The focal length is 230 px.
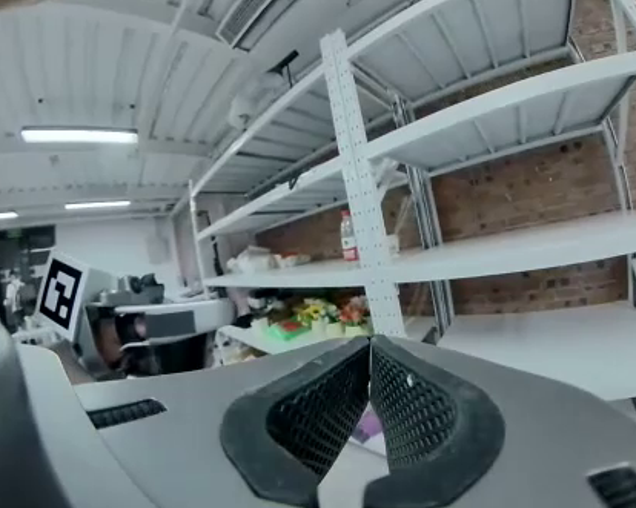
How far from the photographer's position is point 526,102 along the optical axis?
1.159 ft

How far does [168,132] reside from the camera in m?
2.712

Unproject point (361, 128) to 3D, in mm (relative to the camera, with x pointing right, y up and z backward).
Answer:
(142, 439, -724)

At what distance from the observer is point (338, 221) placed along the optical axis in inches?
68.77

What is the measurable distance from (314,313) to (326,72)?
131.3cm

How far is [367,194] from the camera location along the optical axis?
0.741m

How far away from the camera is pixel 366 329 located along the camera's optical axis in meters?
1.253

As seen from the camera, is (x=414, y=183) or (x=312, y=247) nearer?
(x=414, y=183)

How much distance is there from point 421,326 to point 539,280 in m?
0.687

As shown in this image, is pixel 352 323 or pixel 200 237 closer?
pixel 352 323

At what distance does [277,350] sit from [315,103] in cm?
140.3

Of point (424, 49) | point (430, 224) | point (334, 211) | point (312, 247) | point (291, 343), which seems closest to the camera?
point (424, 49)

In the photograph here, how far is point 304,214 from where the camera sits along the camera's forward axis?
6.409ft

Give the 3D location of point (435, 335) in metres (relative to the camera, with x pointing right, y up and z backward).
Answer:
(0.631, -0.470, -1.159)

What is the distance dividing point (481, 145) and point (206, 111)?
294.1 centimetres

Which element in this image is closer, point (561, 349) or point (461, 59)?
point (561, 349)

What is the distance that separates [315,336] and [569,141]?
1755 millimetres

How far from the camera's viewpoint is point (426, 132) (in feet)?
1.819

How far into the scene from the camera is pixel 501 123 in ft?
1.852

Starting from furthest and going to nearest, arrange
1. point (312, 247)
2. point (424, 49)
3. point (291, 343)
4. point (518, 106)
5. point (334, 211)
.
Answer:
point (312, 247) > point (334, 211) > point (291, 343) > point (424, 49) > point (518, 106)

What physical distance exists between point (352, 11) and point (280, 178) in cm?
153.2

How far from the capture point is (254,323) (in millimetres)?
1787

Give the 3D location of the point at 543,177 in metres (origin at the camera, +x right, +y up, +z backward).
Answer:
(1.054, 0.343, -0.739)
